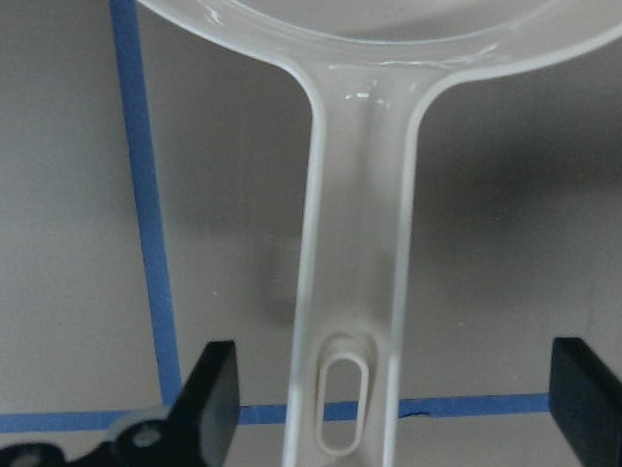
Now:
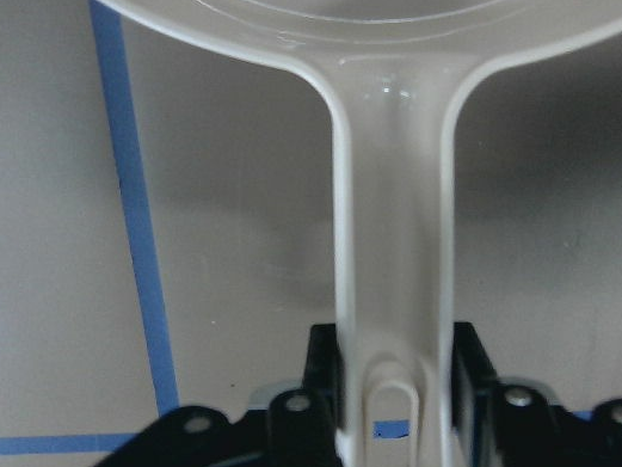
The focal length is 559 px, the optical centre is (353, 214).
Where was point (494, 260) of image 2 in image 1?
[489, 231]
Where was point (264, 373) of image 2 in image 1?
[265, 348]
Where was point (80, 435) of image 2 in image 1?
[83, 414]
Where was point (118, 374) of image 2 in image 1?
[122, 349]
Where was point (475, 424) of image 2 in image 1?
on the gripper
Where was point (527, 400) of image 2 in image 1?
on the gripper
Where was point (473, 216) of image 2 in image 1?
[466, 186]
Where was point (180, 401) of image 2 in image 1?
[182, 378]
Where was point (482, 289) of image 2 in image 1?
[478, 261]
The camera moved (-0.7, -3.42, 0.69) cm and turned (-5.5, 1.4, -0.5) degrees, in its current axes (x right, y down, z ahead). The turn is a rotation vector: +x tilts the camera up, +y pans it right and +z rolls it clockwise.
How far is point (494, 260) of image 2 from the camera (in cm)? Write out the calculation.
In image 1: (489, 231)
Lens distortion: small
With the camera's turn undone = (489, 231) rotated by (5.5, -1.4, 0.5) degrees = (475, 178)
Parallax in y = 178 − 260 = -82 px
Pixels from centre = 178 − 214 = -36 px
Depth = (focal length × move down − pixels from centre × move ahead) / parallax = (559 × (-3.42) − (-36) × 0.69) / (-82) = (-1911.78 − (-24.84)) / (-82) = -1886.94 / (-82) = 23.0 cm
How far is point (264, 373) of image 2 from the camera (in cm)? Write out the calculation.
In image 1: (265, 348)
Lens distortion: small
With the camera's turn undone = (265, 348) rotated by (5.5, -1.4, 0.5) degrees = (252, 292)
Parallax in y = 292 − 373 = -81 px
Pixels from centre = 292 − 214 = 78 px
Depth = (focal length × move down − pixels from centre × move ahead) / parallax = (559 × (-3.42) − 78 × 0.69) / (-81) = (-1911.78 − 53.82) / (-81) = -1965.6 / (-81) = 24.3 cm
